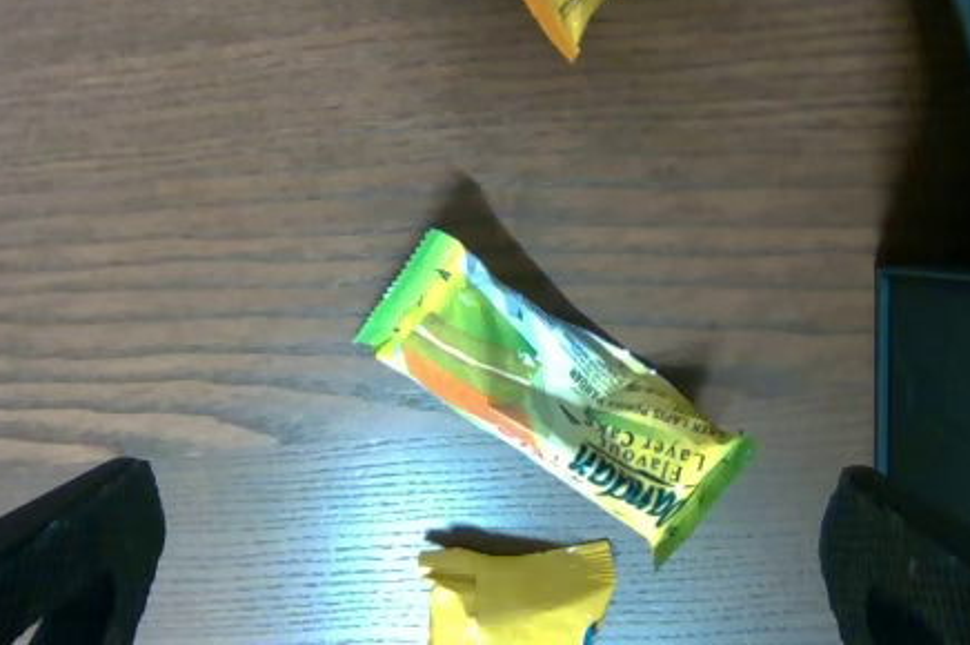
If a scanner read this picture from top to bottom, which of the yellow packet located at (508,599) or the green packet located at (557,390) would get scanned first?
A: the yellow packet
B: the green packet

B

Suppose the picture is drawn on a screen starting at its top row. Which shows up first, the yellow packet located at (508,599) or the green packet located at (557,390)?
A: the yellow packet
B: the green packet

B

